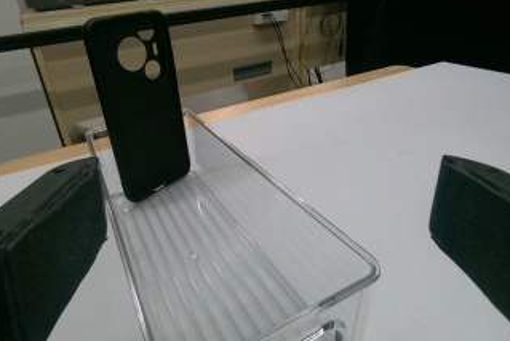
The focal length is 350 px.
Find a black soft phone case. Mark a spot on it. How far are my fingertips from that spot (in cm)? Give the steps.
Where the fingertips would meet: pixel (259, 171), depth ≈ 11.4 cm
Black soft phone case: pixel (143, 26), depth ≈ 29.8 cm
Ahead = object depth - fingertip depth = 29.8 - 11.4 = 18.4 cm
Right of the fingertips ≈ -8.4 cm
Down from the fingertips ≈ -11.3 cm
Total distance = √(ahead² + right² + down²) = √(18.4² + (-8.4)² + (-11.3)²) = 23.2 cm
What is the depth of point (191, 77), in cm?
157.2
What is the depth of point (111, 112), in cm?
29.0
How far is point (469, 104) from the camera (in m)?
0.482
